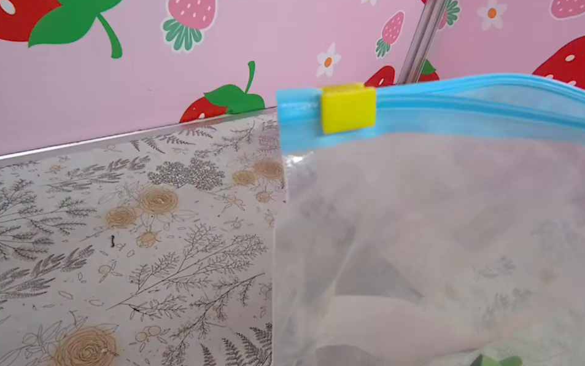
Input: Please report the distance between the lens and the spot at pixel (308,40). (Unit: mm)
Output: 707 mm.
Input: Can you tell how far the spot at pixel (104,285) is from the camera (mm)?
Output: 398 mm.
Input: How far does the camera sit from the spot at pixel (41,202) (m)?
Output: 0.455 m.
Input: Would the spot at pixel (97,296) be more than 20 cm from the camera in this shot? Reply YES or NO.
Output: YES.
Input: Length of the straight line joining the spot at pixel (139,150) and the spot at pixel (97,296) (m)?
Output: 0.202 m.
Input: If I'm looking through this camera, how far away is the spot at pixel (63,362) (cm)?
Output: 34.4 cm.
